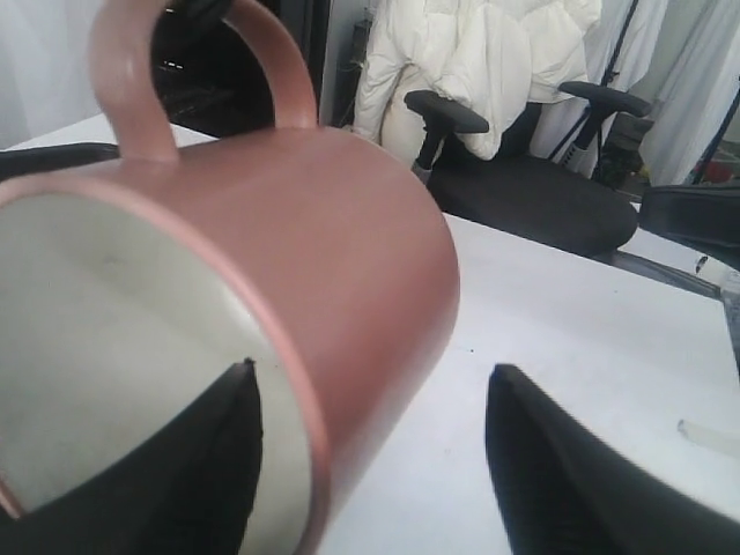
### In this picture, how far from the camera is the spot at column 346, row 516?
Around 32.3 cm.

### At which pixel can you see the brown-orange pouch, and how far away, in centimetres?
Can't see any brown-orange pouch.

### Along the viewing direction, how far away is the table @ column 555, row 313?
Around 51.3 cm.

